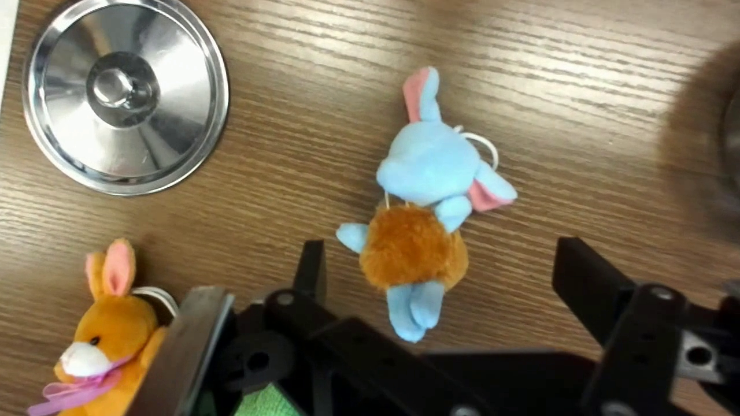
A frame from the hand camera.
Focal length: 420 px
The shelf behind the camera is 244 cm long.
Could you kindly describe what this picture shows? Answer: A gripper is held over a brown wood-grain surface with two soft toys and a round, shiny metal lid on it.
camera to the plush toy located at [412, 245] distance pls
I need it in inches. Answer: About 6.6 in.
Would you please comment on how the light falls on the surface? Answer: Bright light reflects off the surface, most noticeably towards the upper right.
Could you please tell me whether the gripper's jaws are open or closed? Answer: They are open.
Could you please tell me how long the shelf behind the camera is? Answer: The shelf behind the camera is 244 cm long.
